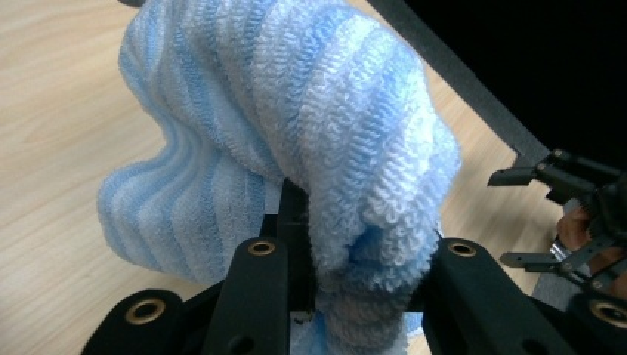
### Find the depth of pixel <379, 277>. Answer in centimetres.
about 7.0 centimetres

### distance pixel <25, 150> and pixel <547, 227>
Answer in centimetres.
about 54.2 centimetres

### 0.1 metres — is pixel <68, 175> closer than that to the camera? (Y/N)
N

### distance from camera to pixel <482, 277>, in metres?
about 0.064 metres

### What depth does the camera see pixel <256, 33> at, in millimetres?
about 78 millimetres

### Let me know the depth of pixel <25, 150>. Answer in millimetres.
about 239 millimetres

